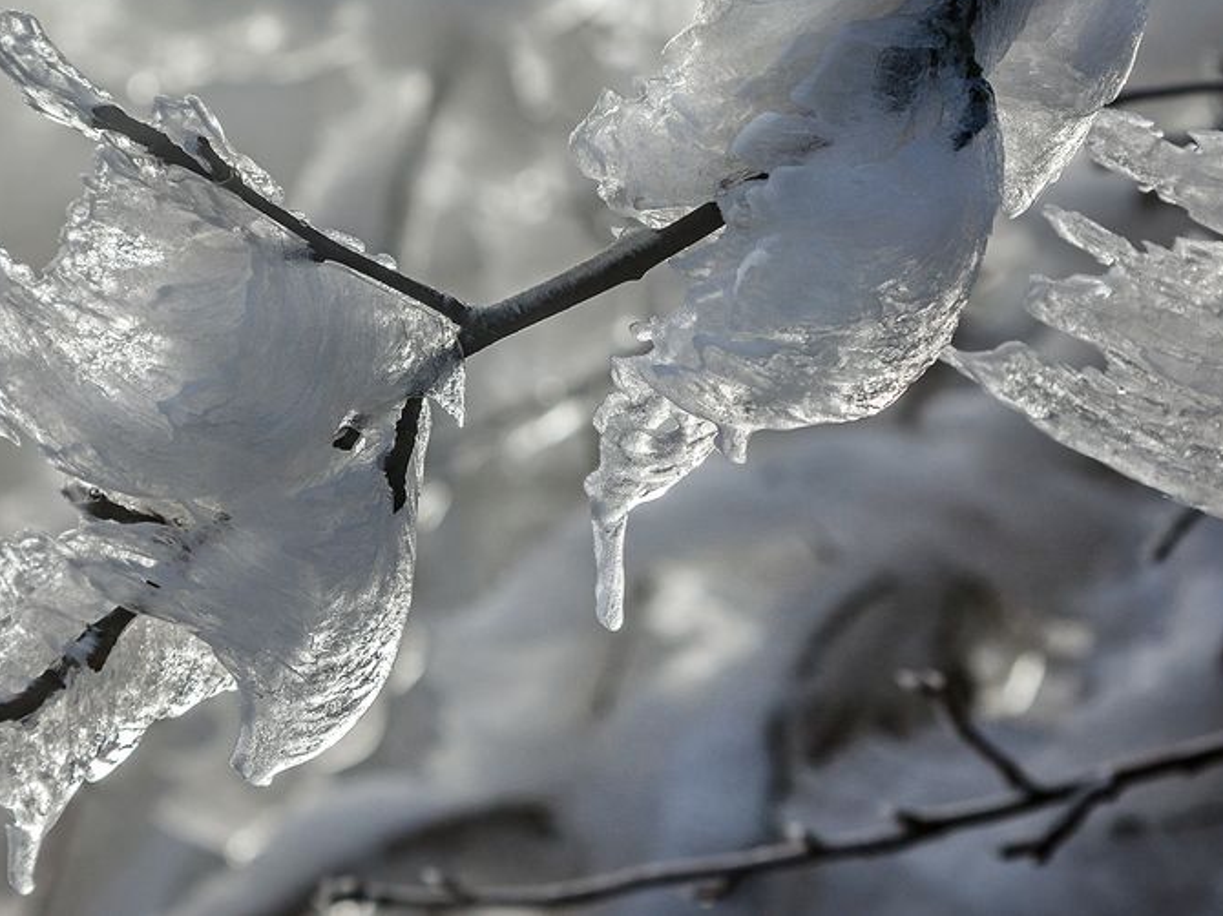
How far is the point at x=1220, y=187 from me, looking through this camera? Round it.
36 centimeters

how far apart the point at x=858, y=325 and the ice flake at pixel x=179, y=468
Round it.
10 centimeters

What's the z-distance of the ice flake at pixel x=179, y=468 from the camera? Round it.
31 centimeters

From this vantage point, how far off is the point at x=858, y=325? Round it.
31 centimeters

